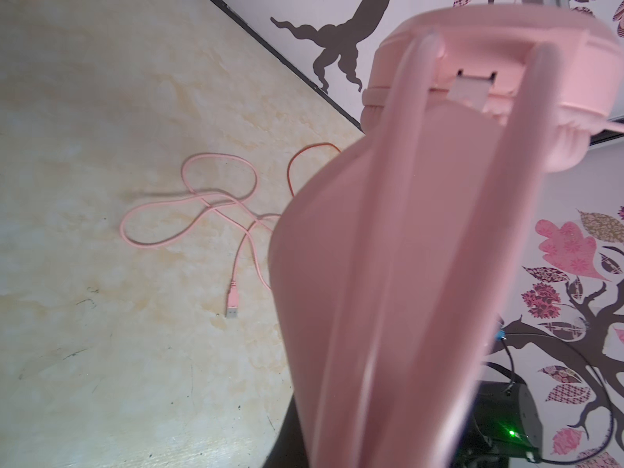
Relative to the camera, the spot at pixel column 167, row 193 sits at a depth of 35.9 cm.
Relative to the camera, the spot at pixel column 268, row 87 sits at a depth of 50.2 cm.
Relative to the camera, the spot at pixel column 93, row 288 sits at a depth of 29.8 cm.
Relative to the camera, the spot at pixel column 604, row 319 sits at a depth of 58.1 cm.
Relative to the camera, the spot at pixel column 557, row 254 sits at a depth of 66.9 cm.
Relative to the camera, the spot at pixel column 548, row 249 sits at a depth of 68.4 cm.
